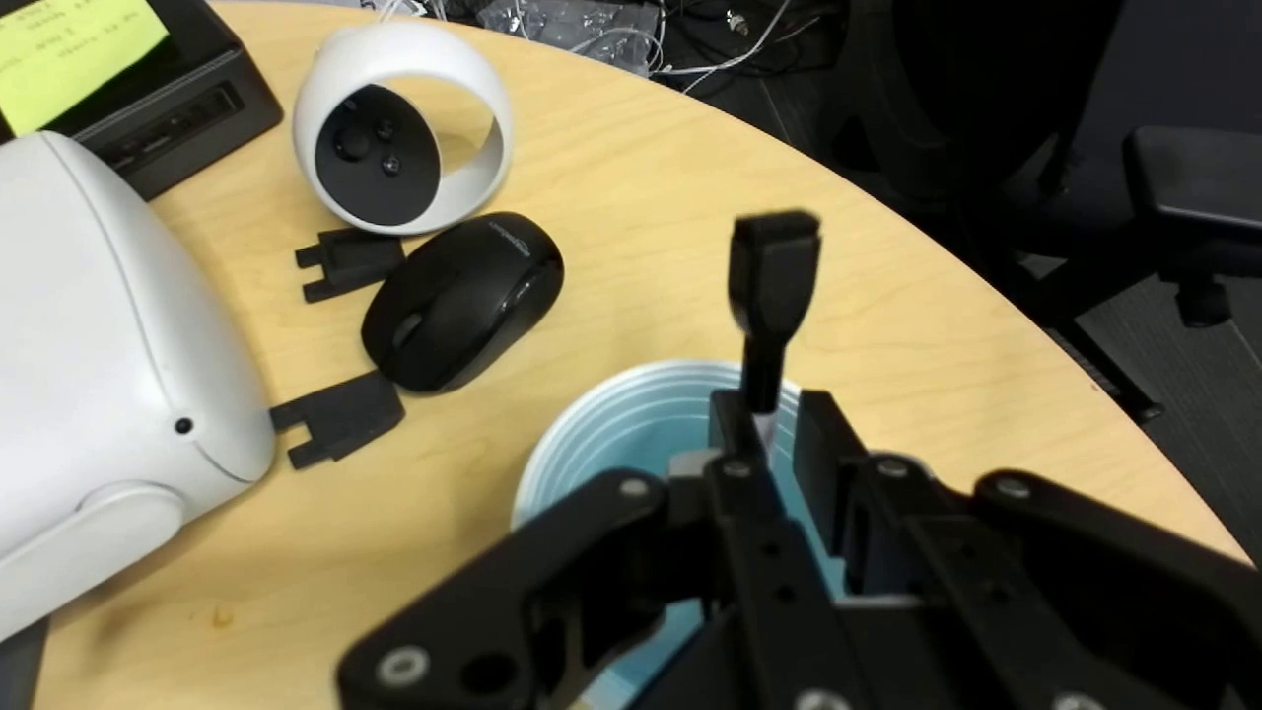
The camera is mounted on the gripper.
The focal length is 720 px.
For a two-finger grasp, how wide is the black mouse? [mm] No need to be exact. Tell me briefly.
59 mm, roughly.
Check the length of the black mouse. [mm] No need to be exact. Tell me briefly.
93 mm or so.
Compare the marker with the black mouse: which one is closer to the camera? Tell me briefly.
Should be the marker.
